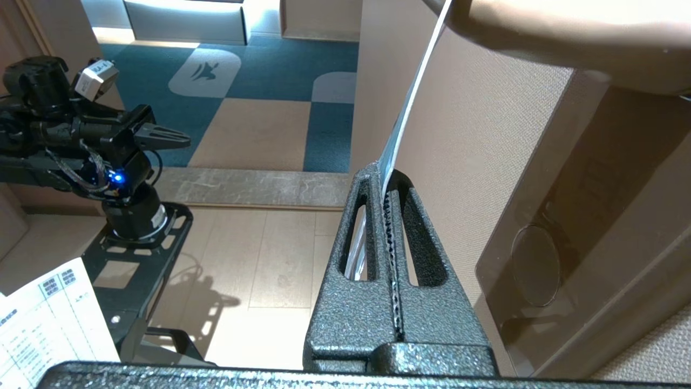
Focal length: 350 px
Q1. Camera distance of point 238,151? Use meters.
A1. Roughly 1.692 meters

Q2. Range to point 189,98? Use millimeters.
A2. Roughly 2065 millimeters

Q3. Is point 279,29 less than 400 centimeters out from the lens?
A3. Yes

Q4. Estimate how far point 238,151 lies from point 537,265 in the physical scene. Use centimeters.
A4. Roughly 167.3 centimeters

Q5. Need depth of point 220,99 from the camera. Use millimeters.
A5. Roughly 2059 millimeters

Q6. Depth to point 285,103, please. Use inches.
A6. Roughly 81.1 inches

